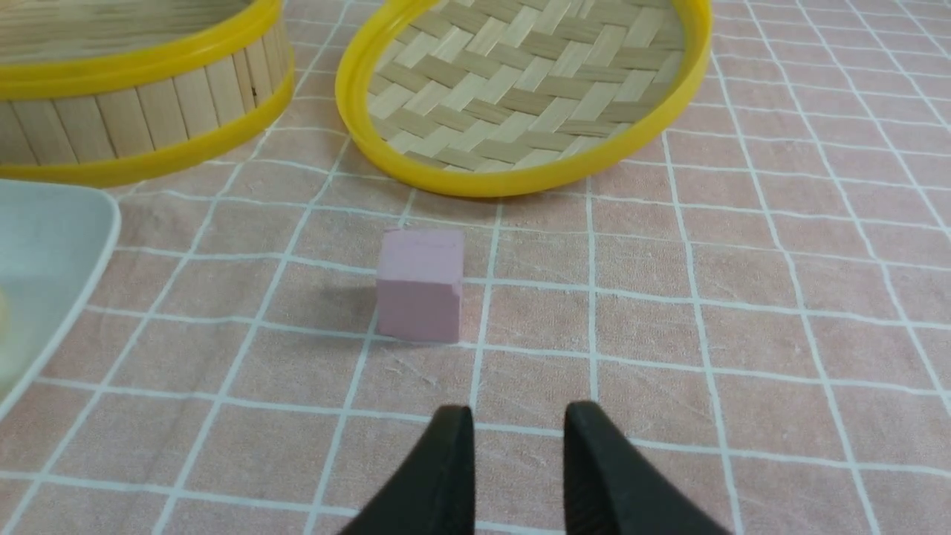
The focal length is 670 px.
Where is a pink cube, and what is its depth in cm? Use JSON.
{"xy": [420, 255], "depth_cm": 27.4}
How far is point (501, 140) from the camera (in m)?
0.383
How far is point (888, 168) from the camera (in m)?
0.405
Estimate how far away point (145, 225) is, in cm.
33.1
